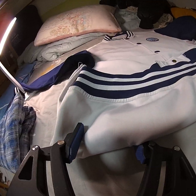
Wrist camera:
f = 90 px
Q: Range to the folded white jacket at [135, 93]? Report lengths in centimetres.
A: 13.3 centimetres
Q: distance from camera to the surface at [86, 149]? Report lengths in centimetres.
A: 9.5 centimetres
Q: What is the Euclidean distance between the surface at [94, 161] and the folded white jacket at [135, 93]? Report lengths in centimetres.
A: 11.5 centimetres
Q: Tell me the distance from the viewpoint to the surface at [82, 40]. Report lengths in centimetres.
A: 55.5 centimetres
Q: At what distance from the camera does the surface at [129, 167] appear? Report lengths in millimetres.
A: 85 millimetres
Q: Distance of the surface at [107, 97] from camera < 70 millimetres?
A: no
